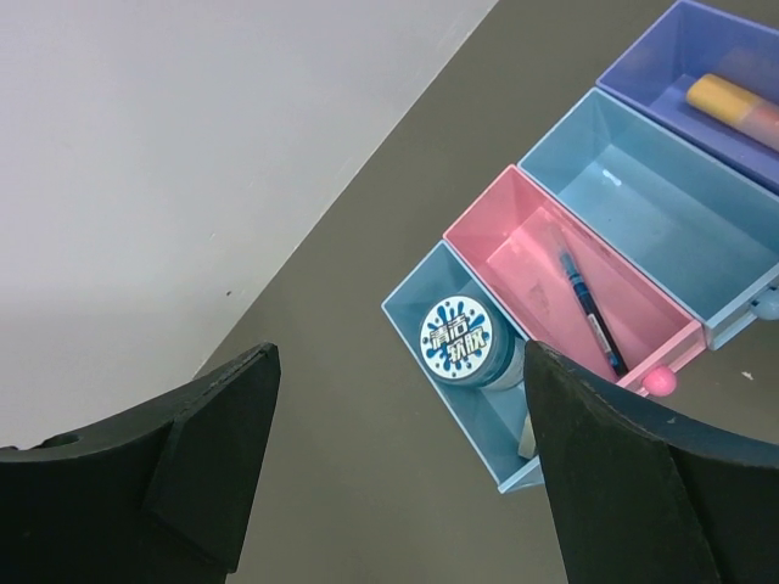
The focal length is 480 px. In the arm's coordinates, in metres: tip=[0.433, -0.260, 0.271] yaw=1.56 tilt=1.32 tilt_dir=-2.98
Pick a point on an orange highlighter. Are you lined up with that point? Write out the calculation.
Orange highlighter: pixel (715, 96)
Spot straight below the gripper: (596, 429)
Error right in the picture ≈ 0.120 m
Error up in the picture ≈ 0.213 m
Picture right, in the arm's axes = (cos(yaw), sin(yaw)) = (cos(1.56), sin(1.56)) = (0.011, 1.000)
Picture up, in the arm's axes = (-sin(yaw), cos(yaw)) = (-1.000, 0.011)
Move = error right × picture right + error up × picture up = 0.120 × (0.011, 1.000) + 0.213 × (-1.000, 0.011) = (-0.212, 0.122) m
New position = tip + move = (0.433, -0.260) + (-0.212, 0.122) = (0.221, -0.138) m
Distance to move = √((-0.212)² + 0.122²) = 0.245 m
Lined up (within 0.02 m)? 0.245 ≥ 0.02, so no
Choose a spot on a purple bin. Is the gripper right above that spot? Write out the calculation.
Purple bin: pixel (696, 39)
Spot straight below the gripper: (596, 429)
Error right in the picture ≈ 0.117 m
Error up in the picture ≈ 0.246 m
Picture right, in the arm's axes = (cos(yaw), sin(yaw)) = (cos(1.56), sin(1.56)) = (0.011, 1.000)
Picture up, in the arm's axes = (-sin(yaw), cos(yaw)) = (-1.000, 0.011)
Move = error right × picture right + error up × picture up = 0.117 × (0.011, 1.000) + 0.246 × (-1.000, 0.011) = (-0.245, 0.120) m
New position = tip + move = (0.433, -0.260) + (-0.245, 0.120) = (0.188, -0.140) m
Distance to move = √((-0.245)² + 0.120²) = 0.273 m
Lined up (within 0.02 m)? 0.273 ≥ 0.02, so no
